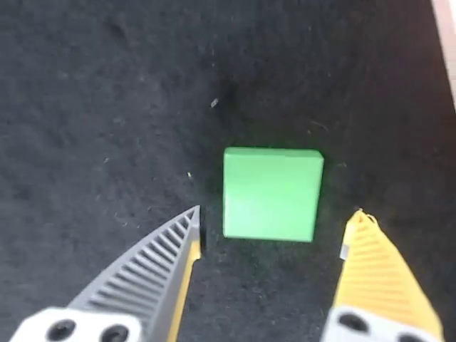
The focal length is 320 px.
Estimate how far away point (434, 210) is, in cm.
12.9
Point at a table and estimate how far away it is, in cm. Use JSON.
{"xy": [107, 93], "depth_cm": 12.4}
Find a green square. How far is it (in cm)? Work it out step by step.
Position in the image: (271, 193)
Edge pixels: (223, 193), (319, 196)
Apparent size = √((319 − 223)² + (196 − 193)²) = 96 px
True size ≈ 3.6 cm
Depth = focal length × true size / apparent size = 320 × 3.6 / 96 = 12.0 cm
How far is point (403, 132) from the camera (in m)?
0.120
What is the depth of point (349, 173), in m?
0.127
